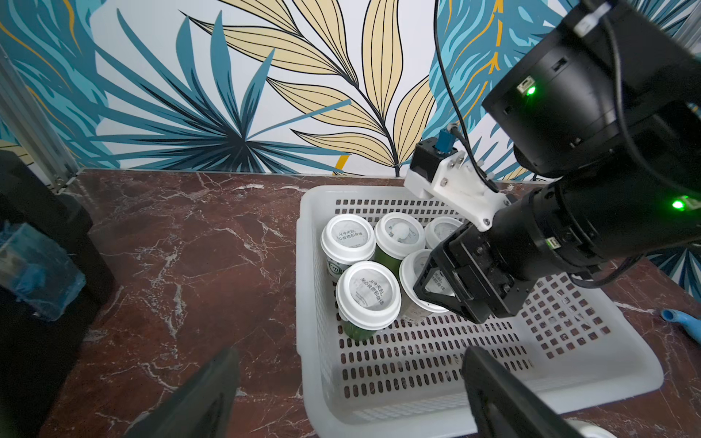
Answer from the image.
Question: what correction lines the end effector up with the pale grey-white perforated plastic basket at 383,387? horizontal and vertical
[inches] Answer in JSON. Use signs: + is right and down.
Answer: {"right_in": 1.5, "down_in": 7.7}

Question: Along the gripper's pointing direction, how far is the fingertip plane from the pale grey-white perforated plastic basket at 383,387 in inches? Answer in JSON.
Answer: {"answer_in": 4.1}

Question: to reach the yogurt cup at 368,294 do the jaws go right? Answer in JSON.
Answer: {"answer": true}

Question: How deep is the yogurt cup at 368,294 relative to the fingertips, in the gripper's pointing direction in inches? Answer in JSON.
Answer: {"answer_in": 5.6}

